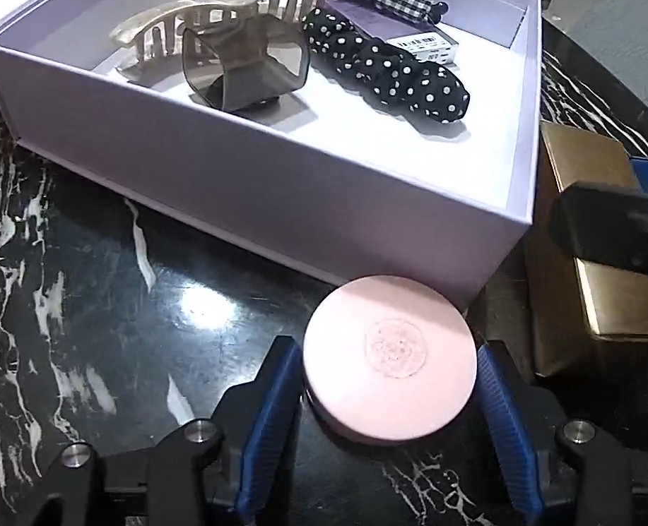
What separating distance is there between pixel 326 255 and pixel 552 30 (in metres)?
0.33

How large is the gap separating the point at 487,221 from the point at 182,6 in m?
0.18

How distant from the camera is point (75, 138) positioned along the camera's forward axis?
0.481ft

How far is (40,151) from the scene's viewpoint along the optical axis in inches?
6.63

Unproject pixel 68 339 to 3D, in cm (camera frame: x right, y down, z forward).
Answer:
(-9.0, 2.7, 13.1)

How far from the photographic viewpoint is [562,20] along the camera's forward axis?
131.8 centimetres

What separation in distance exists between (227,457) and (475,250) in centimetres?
8.0

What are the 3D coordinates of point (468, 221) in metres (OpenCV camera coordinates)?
(0.036, -0.010, 0.105)

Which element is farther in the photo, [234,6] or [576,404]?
[234,6]

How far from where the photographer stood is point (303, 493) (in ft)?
0.38

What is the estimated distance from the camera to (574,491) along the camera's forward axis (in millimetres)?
61

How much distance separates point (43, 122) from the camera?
0.485 feet

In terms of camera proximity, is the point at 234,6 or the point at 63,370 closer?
the point at 63,370

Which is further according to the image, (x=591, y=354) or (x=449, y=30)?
(x=449, y=30)

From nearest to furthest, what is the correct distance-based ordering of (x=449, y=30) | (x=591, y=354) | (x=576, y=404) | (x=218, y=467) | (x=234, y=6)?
(x=218, y=467) → (x=591, y=354) → (x=576, y=404) → (x=234, y=6) → (x=449, y=30)

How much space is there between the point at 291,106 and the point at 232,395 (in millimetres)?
143

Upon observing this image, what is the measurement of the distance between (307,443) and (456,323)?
5.8 cm

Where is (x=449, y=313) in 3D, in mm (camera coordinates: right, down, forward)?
(37, 15, 124)

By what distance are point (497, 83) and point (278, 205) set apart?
175mm

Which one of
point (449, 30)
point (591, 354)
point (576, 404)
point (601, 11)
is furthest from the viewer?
point (601, 11)

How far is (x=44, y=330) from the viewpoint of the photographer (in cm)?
13.1

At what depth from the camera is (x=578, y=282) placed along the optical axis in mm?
115

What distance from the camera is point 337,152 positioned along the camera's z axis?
0.10 metres
